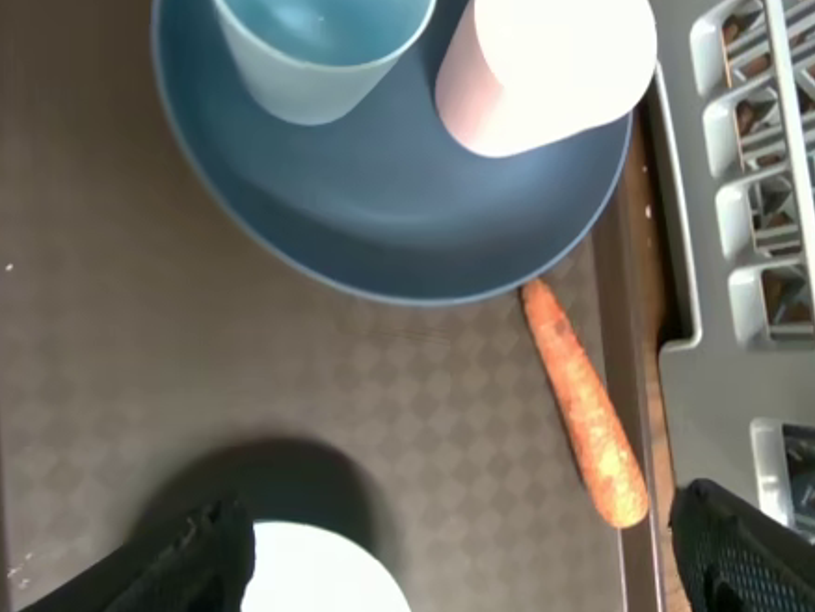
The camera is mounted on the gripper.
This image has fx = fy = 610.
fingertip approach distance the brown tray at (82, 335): 141 mm
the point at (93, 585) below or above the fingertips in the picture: Below
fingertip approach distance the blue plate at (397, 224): 202 mm
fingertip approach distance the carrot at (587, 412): 169 mm
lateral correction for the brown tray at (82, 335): Left
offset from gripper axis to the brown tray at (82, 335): Left 152 mm; down 48 mm
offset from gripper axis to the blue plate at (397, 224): Left 29 mm; down 21 mm
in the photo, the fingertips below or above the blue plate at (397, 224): Below
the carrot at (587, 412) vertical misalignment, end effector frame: Down 105 mm
